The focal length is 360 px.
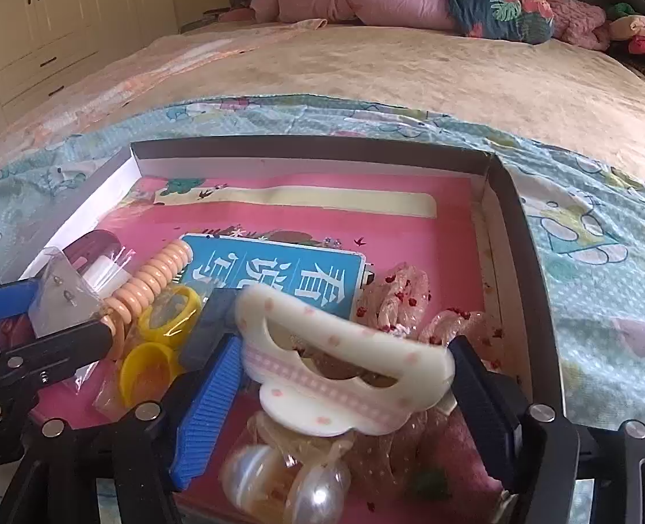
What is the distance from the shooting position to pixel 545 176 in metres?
0.244

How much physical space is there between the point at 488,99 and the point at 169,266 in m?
0.418

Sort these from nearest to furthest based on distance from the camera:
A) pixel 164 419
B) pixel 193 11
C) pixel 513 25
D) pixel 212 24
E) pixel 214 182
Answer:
pixel 164 419
pixel 214 182
pixel 513 25
pixel 212 24
pixel 193 11

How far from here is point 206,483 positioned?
0.374 ft

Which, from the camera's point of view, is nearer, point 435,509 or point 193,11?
point 435,509

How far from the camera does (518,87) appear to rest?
430 mm

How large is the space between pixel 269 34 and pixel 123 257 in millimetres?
963

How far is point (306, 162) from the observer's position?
24.9cm

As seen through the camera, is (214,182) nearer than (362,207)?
No

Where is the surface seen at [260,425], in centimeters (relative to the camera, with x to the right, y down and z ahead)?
(-2.0, 5.2, 10.3)

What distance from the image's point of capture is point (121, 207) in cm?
26.1

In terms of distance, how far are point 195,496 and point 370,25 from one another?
116.3 centimetres

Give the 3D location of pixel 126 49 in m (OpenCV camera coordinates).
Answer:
(-1.424, -1.481, 1.889)

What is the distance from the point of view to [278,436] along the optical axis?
99 millimetres

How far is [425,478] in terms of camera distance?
9.6 centimetres

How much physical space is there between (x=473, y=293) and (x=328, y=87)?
34.0 centimetres

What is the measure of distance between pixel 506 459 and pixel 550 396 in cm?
5.3

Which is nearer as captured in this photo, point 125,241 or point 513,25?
point 125,241

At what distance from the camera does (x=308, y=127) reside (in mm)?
328

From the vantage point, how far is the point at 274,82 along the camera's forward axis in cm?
45.2

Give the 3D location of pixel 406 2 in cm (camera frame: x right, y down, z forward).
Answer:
(23.4, -76.1, 80.8)

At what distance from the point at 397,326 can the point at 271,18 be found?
1.499m

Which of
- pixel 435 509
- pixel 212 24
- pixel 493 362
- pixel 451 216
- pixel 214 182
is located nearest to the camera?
pixel 435 509
